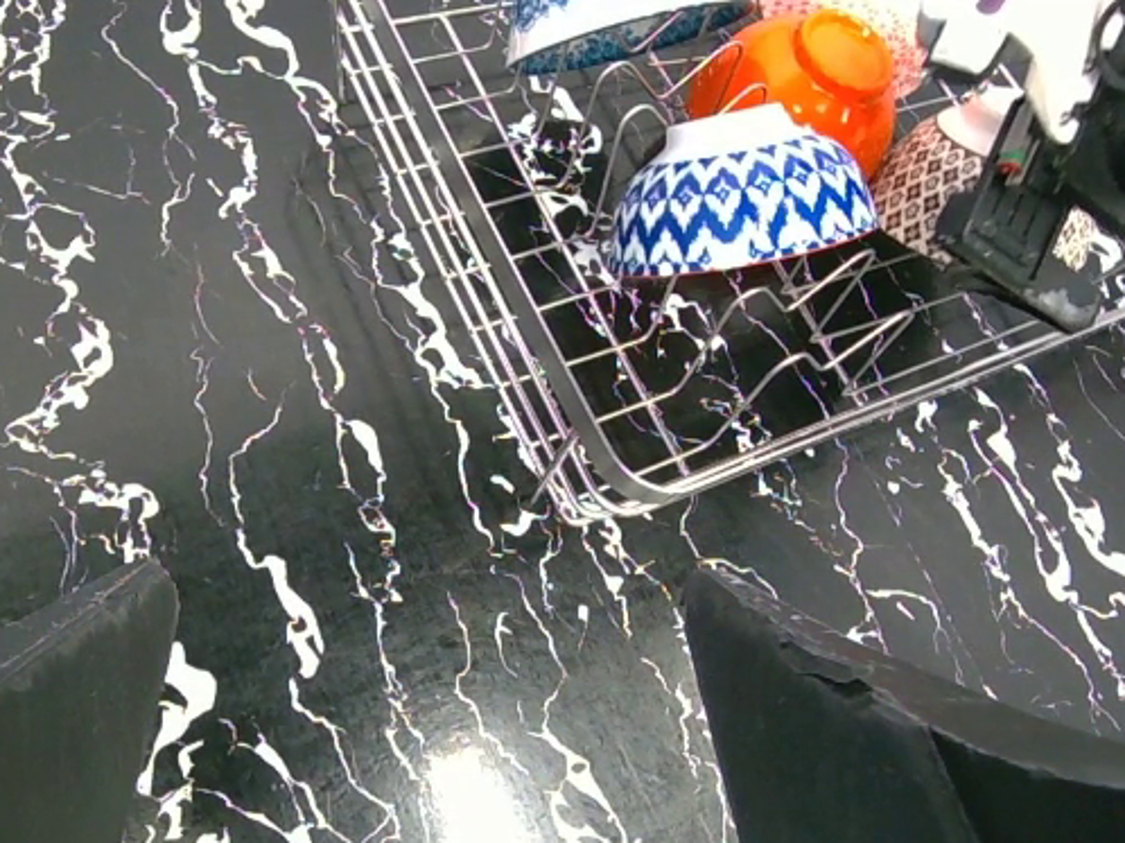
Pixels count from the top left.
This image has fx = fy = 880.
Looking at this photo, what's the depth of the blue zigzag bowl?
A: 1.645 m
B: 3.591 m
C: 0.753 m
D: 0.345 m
D: 0.345 m
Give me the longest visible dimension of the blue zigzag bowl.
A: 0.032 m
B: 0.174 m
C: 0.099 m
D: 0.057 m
C: 0.099 m
